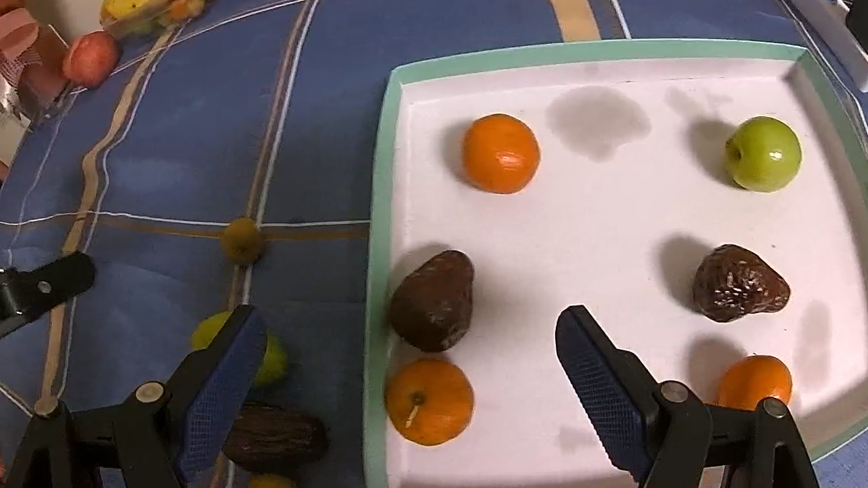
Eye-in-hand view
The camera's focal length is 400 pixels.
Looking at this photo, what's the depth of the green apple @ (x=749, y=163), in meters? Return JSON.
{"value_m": 0.141}
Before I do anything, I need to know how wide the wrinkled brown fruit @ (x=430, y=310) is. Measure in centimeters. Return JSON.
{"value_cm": 4.2}
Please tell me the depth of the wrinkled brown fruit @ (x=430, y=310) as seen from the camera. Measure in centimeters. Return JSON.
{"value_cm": 15.3}
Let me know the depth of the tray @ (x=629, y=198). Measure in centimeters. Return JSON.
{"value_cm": 17.8}
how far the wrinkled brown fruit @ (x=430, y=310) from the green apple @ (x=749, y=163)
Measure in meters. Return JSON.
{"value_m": 0.168}
